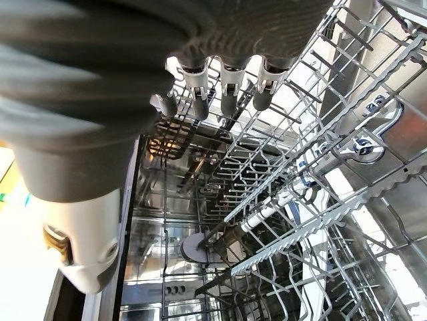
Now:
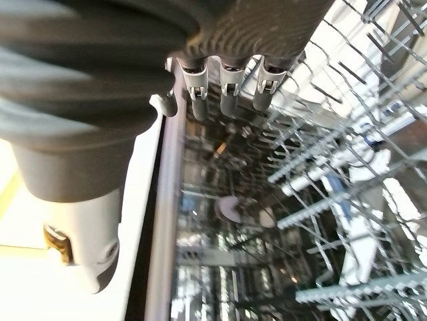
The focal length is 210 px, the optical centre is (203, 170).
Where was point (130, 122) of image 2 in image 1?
on the gripper
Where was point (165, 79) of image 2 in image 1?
on the gripper
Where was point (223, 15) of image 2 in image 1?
on the gripper
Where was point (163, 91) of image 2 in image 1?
on the gripper
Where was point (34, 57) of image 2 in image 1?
on the gripper
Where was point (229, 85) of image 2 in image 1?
on the gripper
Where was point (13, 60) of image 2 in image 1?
on the gripper
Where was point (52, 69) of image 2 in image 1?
on the gripper
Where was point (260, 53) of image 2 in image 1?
on the gripper
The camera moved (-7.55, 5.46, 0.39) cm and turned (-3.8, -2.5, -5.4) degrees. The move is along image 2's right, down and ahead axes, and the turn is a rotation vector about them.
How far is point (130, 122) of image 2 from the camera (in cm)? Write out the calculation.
In image 1: it moves with the camera, so can't triangulate
Depth ≈ 5.6 cm
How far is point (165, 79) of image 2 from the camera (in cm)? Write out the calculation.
In image 1: it moves with the camera, so can't triangulate
Depth ≈ 6.0 cm
